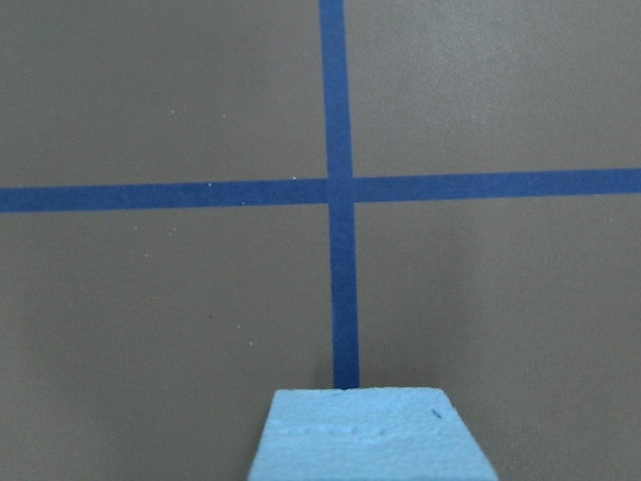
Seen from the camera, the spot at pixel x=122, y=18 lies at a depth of 18.9 cm.
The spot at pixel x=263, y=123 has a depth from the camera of 18.4 cm.
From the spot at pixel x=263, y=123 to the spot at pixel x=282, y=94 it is 1.4 cm.
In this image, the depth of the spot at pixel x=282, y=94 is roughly 18.5 cm.
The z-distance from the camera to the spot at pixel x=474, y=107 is 18.3 cm.
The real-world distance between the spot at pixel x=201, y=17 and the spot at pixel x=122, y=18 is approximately 3.3 cm.
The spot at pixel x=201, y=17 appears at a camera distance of 18.8 cm.
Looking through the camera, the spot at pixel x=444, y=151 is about 18.2 cm away.
